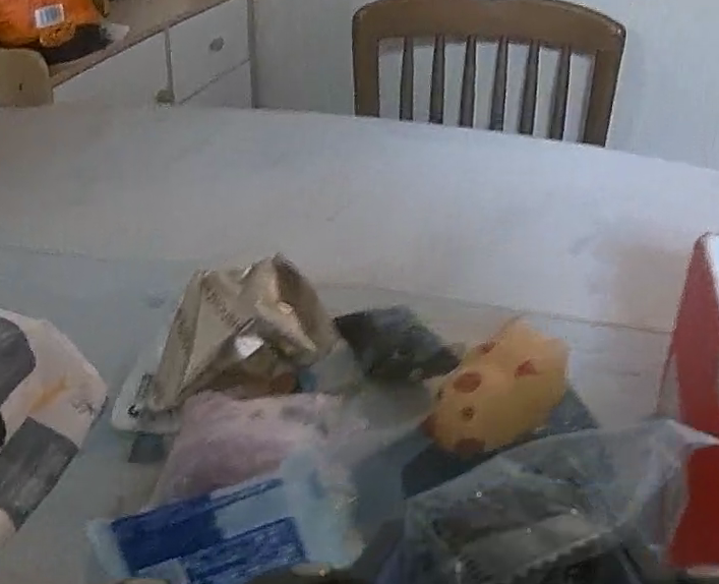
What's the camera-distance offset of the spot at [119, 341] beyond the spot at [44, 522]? 14.9 centimetres.
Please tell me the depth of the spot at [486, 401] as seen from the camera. 34.9 centimetres.
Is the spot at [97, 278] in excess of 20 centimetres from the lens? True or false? True.
